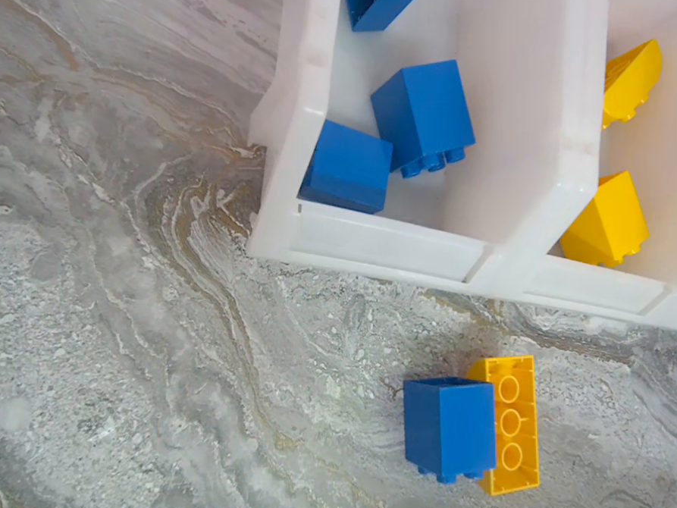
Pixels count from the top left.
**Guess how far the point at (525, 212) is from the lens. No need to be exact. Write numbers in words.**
two hundred twenty-four millimetres

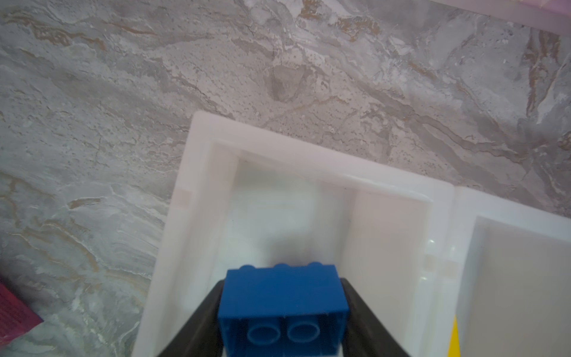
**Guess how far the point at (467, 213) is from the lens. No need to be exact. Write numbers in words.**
ninety millimetres

